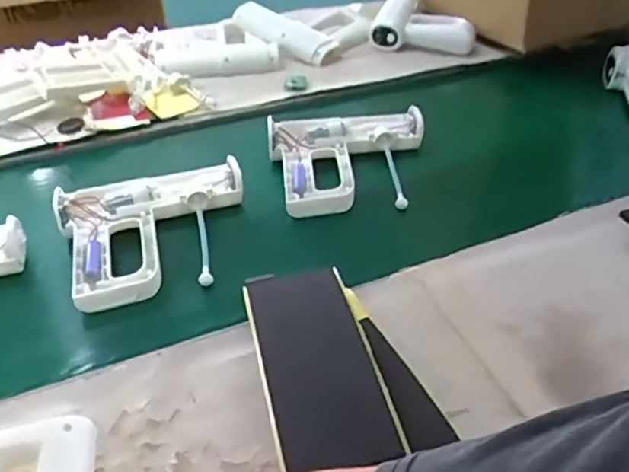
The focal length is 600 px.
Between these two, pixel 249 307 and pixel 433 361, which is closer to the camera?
pixel 433 361

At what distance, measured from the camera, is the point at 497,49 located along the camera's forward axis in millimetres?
1011

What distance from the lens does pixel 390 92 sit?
1023 mm

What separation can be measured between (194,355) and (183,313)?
8.5cm

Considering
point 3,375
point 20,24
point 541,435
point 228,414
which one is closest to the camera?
point 541,435

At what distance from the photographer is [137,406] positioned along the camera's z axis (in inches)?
19.66

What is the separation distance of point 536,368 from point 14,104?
0.763m

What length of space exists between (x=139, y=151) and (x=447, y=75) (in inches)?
21.47

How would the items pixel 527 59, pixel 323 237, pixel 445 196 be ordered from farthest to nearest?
pixel 527 59, pixel 445 196, pixel 323 237

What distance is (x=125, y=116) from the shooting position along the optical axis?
34.46 inches

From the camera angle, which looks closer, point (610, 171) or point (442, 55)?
point (610, 171)

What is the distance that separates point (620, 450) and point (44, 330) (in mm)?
574

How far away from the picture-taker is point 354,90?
95.7 centimetres

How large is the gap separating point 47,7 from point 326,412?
4.411 ft

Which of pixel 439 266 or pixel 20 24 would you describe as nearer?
pixel 439 266

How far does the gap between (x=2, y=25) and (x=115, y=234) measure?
110.2cm

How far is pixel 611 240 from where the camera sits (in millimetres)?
661

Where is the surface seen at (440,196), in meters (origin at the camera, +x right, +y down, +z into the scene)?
(0.181, -0.056, 0.861)

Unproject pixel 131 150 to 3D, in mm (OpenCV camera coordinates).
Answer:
(-254, -119, 828)

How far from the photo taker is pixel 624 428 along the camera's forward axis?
224mm

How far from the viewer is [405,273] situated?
2.039 ft

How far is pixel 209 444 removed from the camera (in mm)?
481

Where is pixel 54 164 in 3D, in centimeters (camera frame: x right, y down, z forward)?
(-36.0, -10.0, 82.8)
